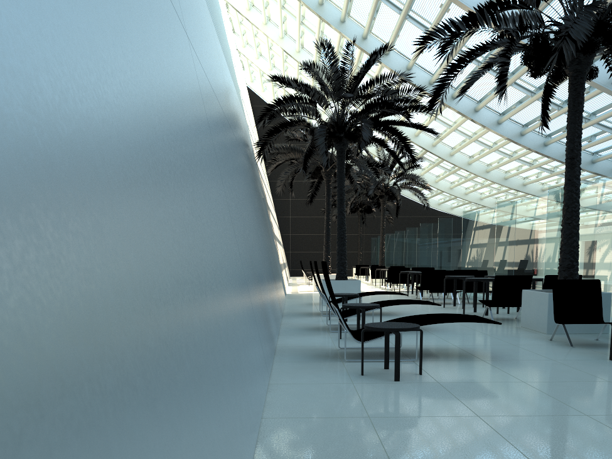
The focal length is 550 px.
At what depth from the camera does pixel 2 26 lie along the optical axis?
126cm

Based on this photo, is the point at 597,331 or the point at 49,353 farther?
the point at 597,331

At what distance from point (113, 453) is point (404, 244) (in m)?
27.8

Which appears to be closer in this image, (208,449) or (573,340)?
(208,449)

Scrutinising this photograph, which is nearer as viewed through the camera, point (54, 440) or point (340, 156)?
point (54, 440)

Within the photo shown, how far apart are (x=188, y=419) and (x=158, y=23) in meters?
2.69

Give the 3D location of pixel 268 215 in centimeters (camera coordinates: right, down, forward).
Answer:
(-127, -45, 1880)

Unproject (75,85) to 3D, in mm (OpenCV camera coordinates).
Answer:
(-651, -397, 1645)

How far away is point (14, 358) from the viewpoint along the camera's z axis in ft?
2.92

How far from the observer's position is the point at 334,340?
25.9 ft

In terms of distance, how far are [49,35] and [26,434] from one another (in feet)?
3.62

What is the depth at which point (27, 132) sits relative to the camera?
4.01ft

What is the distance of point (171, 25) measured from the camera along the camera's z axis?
14.2ft

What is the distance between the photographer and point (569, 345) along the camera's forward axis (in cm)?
730

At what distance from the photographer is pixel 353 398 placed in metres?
4.47

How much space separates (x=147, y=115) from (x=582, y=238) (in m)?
10.4

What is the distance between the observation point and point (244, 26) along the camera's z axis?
30.4m

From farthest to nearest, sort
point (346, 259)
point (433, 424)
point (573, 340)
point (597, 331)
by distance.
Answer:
point (346, 259)
point (597, 331)
point (573, 340)
point (433, 424)

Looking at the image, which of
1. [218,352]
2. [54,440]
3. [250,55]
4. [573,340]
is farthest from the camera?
[250,55]

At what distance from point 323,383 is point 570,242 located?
231 inches

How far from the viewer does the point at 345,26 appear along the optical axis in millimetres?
21056

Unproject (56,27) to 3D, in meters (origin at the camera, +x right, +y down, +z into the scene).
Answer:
(-0.68, -0.54, 1.62)

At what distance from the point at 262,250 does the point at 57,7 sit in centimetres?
805
